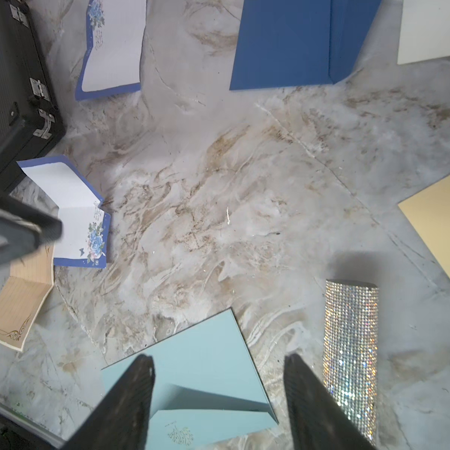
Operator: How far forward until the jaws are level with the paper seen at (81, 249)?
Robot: Approx. 9.8 inches
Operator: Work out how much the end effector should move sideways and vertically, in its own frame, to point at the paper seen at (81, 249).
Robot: Left 8.1 inches; down 4.2 inches
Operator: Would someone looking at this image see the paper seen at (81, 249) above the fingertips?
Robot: Yes
